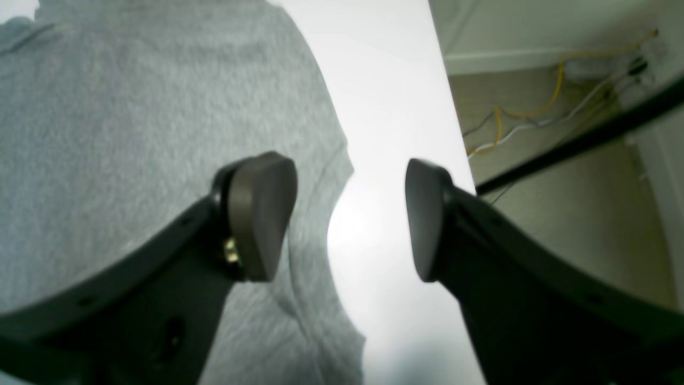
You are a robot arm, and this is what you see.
At what distance from the camera does the spot at pixel (616, 50) appear, in cm?
About 114.9 centimeters
What is the depth value of the spot at pixel (4, 181), in cm?
About 20.8 centimeters
In this picture, how far from the camera is the spot at pixel (615, 184), in cm?
About 115.8 centimeters
Compute the depth of the spot at pixel (335, 274) in camera coordinates. Use cm.
About 21.4 centimeters
What depth does the camera see the spot at pixel (636, 203) at, in cm?
About 114.8 centimeters
Need depth of the spot at pixel (114, 174) from the camera. Use cm.
About 21.8 centimeters
The spot at pixel (676, 178): more than 60 centimeters from the lens or not? Answer yes or no.
Yes
If I drew a straight line from the spot at pixel (616, 50) to the spot at pixel (4, 181), how long would it be, in cm?
About 172.8 centimeters
